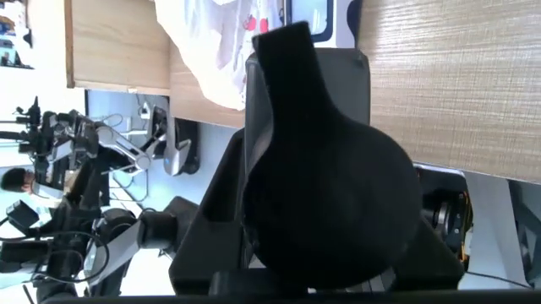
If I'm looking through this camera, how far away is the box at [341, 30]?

That's 37.1 cm.

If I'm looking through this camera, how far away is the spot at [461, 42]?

That's 31.1 cm.

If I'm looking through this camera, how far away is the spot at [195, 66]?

That's 52.7 cm.

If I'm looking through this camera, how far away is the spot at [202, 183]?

That's 209.2 cm.

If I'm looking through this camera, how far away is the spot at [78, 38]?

That's 71.6 cm.

